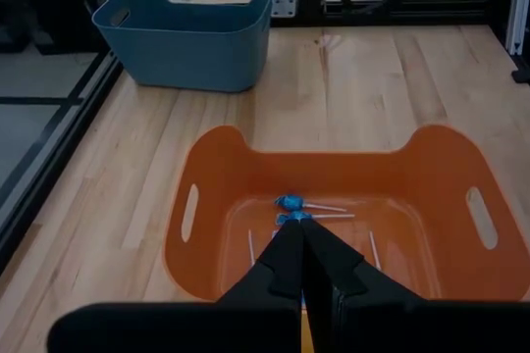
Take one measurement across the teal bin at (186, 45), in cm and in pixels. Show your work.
Real size ≈ 25.5 cm
Edges: (110, 46), (267, 46)
Size in the image = 267 − 110 = 157 px
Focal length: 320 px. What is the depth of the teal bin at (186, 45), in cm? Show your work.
Depth = focal length × real size / size in the image = 320 × 25.5 / 157 = 52.0 cm
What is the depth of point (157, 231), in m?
0.39
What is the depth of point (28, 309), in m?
0.34
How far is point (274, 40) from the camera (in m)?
0.64
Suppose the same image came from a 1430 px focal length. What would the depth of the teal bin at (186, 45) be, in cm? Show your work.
Depth = focal length × real size / size in the image = 1430 × 25.5 / 157 = 232.3 cm
